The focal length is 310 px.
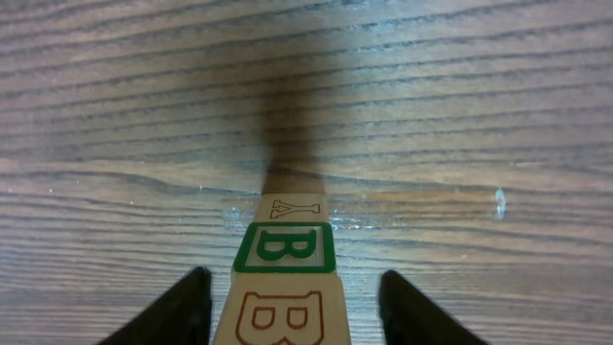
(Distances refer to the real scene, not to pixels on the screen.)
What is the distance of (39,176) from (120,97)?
57mm

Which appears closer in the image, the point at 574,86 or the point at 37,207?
the point at 574,86

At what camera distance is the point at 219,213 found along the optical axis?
146mm

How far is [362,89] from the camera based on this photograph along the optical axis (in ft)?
0.415

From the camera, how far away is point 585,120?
0.129 metres

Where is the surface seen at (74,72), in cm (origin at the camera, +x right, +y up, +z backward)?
(-9.4, 4.1, -12.6)

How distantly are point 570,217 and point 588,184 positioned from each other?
0.055 ft

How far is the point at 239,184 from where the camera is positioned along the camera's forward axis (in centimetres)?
14.1

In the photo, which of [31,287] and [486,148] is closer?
[486,148]

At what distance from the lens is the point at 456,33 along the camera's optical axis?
0.119 meters

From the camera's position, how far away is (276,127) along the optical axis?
13.2 cm

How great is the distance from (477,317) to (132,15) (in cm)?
21.6

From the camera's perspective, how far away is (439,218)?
14.6 centimetres

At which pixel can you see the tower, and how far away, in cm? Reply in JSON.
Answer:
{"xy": [284, 278], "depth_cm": 8.0}

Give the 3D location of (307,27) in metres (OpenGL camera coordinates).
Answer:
(0.002, 0.056, -0.119)

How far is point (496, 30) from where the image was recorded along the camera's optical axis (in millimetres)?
119

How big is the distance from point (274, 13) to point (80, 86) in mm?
86
